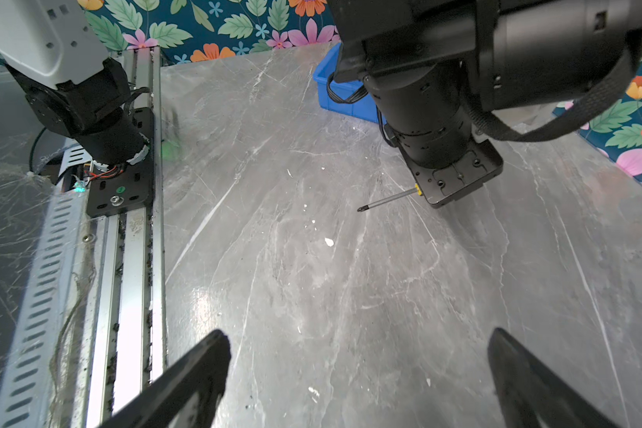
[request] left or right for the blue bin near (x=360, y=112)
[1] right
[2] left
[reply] 1
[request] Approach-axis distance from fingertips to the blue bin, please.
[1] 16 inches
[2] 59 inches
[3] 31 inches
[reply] 1
